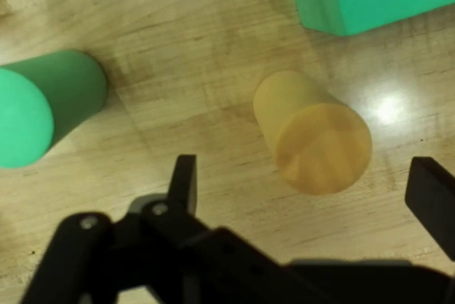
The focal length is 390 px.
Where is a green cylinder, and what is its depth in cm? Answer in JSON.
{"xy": [24, 100], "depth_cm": 14.2}
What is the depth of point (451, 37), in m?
0.213
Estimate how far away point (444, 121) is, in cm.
22.6
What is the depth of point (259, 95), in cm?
20.3
